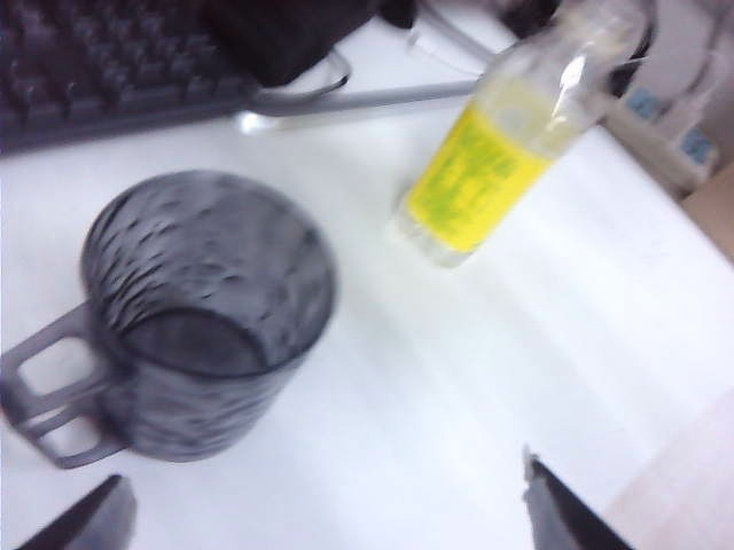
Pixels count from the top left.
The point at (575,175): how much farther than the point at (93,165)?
177 millimetres
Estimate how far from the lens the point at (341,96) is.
383 millimetres
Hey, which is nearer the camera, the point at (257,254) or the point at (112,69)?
the point at (257,254)
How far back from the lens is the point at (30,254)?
239 millimetres
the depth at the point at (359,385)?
269 millimetres
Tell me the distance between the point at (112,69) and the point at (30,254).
113 millimetres
